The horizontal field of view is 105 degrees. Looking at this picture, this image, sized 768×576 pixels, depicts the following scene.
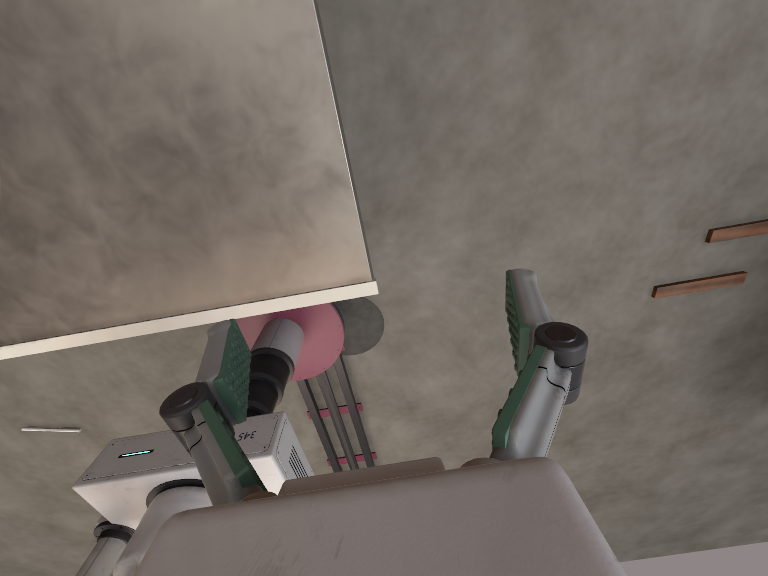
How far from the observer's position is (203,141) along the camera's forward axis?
372 millimetres

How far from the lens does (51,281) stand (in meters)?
0.45

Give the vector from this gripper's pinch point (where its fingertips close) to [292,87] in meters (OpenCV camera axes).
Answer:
(-0.102, -0.250, 0.193)

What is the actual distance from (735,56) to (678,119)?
0.734 feet

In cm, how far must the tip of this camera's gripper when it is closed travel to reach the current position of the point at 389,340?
137.7

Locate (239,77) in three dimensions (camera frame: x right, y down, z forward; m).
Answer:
(-0.167, -0.243, 0.344)

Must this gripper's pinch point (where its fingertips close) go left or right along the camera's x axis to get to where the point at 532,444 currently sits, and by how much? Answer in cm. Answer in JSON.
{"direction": "right", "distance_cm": 4.4}

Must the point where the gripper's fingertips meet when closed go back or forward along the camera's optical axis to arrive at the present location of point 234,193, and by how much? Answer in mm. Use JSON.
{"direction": "forward", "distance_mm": 243}

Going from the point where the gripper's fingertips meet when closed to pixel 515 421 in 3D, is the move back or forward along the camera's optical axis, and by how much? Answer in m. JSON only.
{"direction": "back", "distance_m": 0.081}

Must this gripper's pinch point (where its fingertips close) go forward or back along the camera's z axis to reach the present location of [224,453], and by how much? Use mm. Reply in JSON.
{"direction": "back", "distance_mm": 75}

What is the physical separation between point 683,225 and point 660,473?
1.96 metres

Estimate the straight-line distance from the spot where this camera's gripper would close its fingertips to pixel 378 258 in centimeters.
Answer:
115.9

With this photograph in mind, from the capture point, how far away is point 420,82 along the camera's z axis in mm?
1023

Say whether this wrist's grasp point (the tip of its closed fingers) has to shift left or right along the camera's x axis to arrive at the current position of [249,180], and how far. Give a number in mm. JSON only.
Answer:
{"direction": "left", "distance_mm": 172}

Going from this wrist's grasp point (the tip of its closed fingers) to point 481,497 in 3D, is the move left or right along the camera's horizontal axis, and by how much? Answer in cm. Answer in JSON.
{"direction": "right", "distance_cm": 2.2}

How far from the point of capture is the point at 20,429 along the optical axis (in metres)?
1.67

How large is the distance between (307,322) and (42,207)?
791 millimetres

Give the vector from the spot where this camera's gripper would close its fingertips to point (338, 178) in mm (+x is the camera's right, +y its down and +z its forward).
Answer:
(-55, -160, 241)

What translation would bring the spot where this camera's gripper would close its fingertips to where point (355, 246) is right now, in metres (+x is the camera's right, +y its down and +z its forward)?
(-0.036, -0.075, 0.285)

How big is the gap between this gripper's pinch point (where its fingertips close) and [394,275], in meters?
1.19
